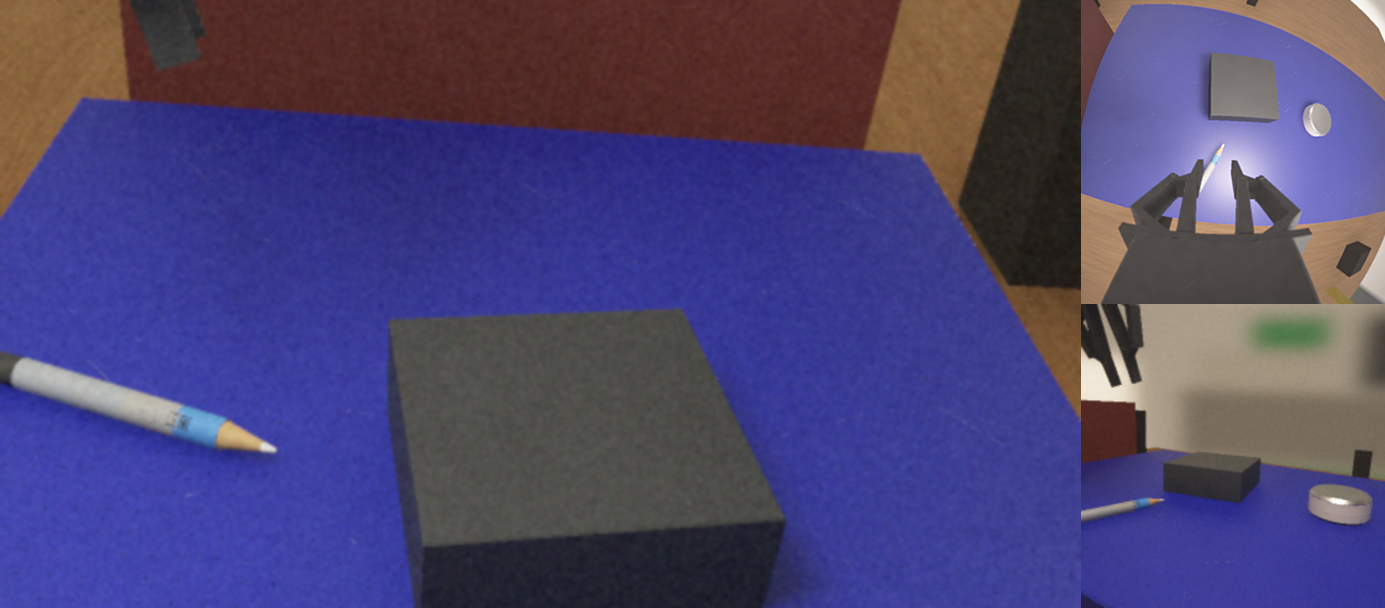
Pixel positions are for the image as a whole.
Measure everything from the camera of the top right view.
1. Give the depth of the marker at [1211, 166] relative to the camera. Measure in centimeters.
Roughly 32.0 cm.
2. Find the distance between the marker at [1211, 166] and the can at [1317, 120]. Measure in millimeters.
Roughly 284 mm.
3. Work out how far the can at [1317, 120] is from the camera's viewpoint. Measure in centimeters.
Roughly 36.1 cm.
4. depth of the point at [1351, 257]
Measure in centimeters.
Roughly 157.1 cm.
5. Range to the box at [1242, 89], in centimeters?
Roughly 29.4 cm.
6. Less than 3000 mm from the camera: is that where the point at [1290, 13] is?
Yes.
